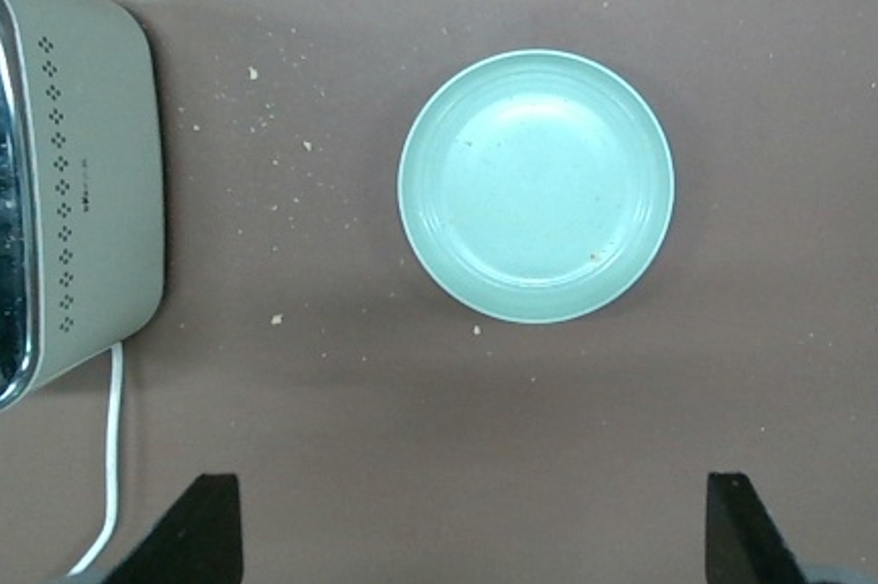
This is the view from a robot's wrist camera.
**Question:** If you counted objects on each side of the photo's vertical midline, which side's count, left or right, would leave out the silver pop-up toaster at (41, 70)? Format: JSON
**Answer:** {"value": "right"}

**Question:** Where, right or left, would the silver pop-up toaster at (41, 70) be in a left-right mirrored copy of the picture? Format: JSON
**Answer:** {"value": "right"}

